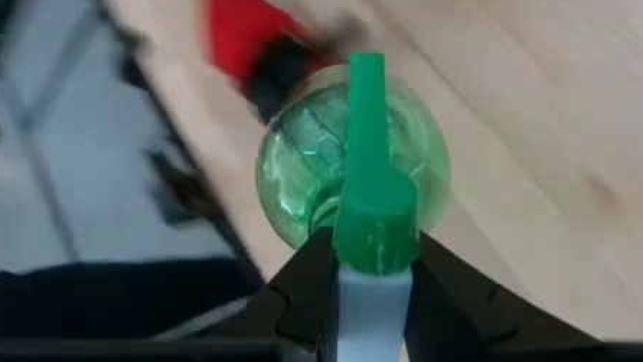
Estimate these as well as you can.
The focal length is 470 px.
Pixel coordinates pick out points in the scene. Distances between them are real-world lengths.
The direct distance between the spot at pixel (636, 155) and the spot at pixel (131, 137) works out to 176.9 cm.
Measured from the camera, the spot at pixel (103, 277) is 82.7 cm away.
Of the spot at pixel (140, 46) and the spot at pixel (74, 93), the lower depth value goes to the spot at pixel (140, 46).
